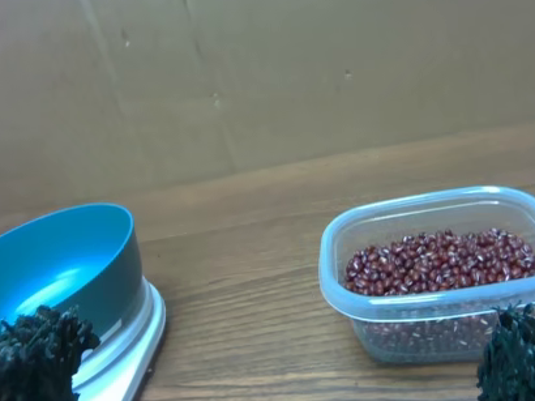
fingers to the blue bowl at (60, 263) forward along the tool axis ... 0.257 metres
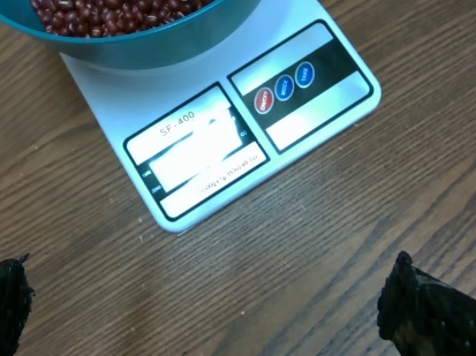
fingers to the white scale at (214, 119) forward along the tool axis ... 0.132 metres
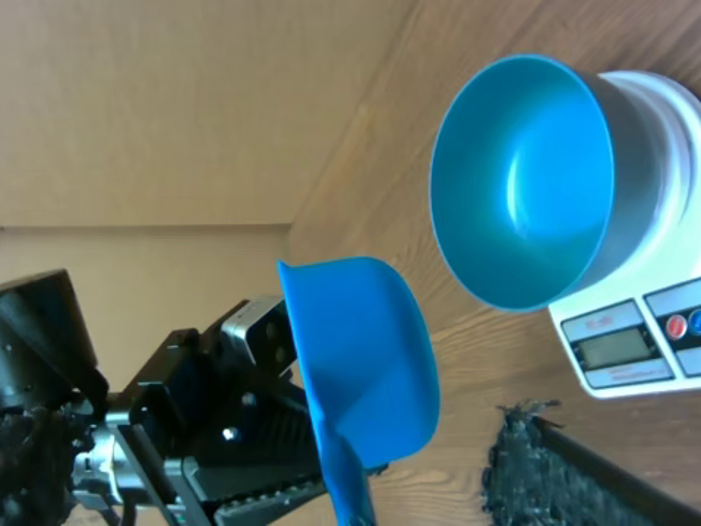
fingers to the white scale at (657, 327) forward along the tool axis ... 0.191 metres
